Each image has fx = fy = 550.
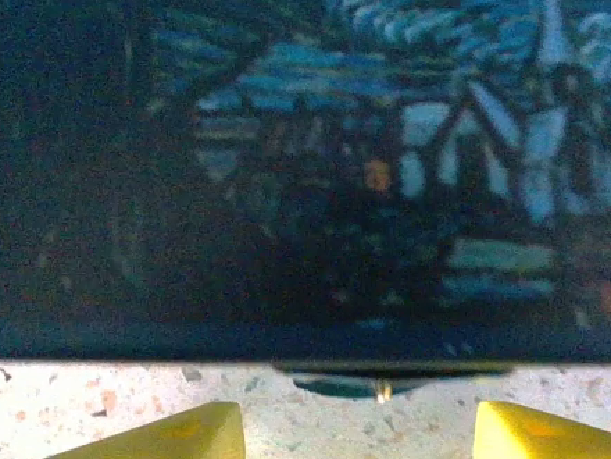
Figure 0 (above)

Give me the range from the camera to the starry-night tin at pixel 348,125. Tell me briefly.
0.045 meters, roughly.

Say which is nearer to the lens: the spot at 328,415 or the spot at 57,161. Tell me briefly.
That's the spot at 57,161.

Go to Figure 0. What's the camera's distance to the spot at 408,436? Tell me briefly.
Roughly 0.110 meters from the viewpoint.

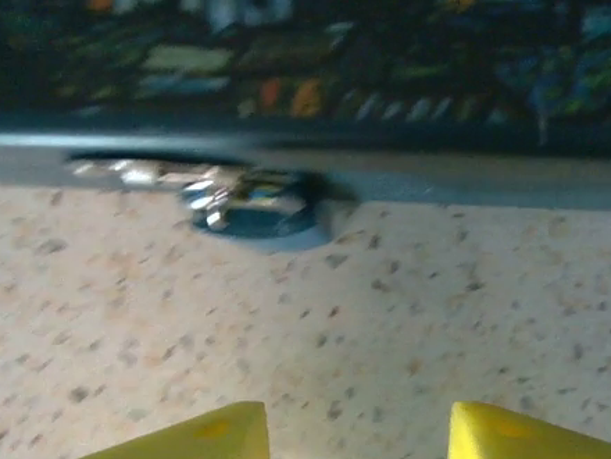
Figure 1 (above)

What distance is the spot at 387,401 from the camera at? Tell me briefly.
Roughly 0.122 meters.

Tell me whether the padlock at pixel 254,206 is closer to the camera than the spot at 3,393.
yes

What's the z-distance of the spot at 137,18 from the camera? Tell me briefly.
Around 0.056 meters.

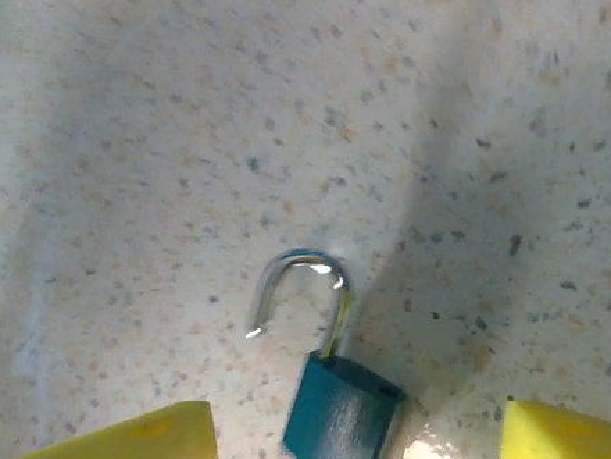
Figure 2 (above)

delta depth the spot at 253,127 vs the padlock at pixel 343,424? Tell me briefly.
It's 0.031 meters deeper.

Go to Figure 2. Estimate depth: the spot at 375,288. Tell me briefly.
Roughly 0.126 meters from the viewpoint.

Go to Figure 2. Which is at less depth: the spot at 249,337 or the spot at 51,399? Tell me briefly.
Looks like the spot at 249,337.

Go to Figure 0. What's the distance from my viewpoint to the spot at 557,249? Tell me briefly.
Roughly 0.042 meters.

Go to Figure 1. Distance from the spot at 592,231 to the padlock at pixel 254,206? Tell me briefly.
Best guess: 0.076 meters.

